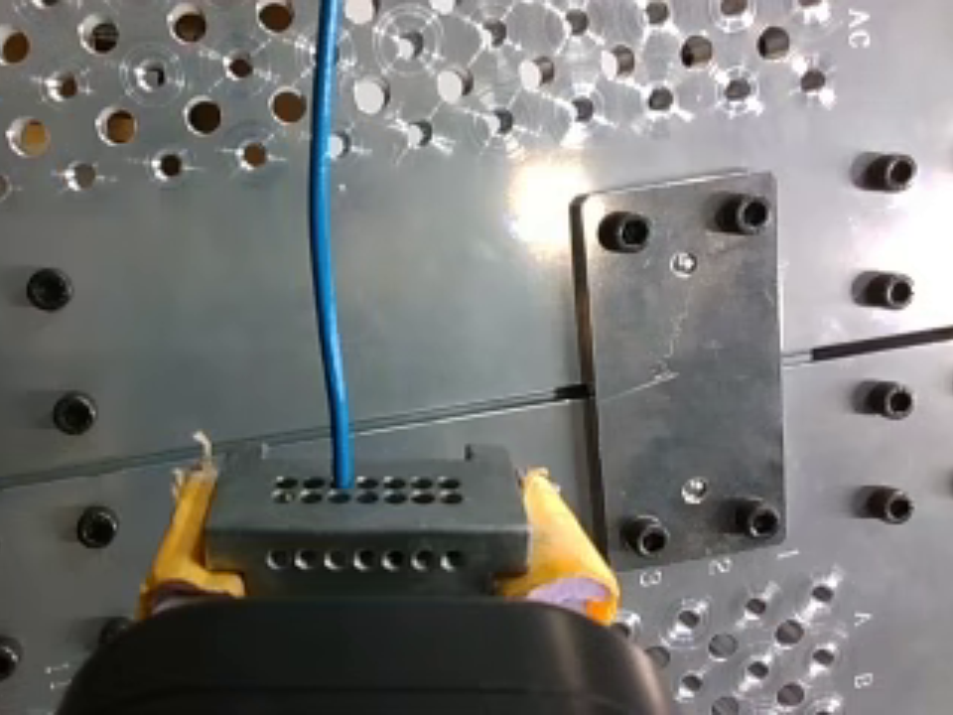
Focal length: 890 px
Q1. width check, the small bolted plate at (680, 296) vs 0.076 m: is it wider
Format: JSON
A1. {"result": false}

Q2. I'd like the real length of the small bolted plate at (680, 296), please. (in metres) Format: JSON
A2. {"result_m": 0.099}

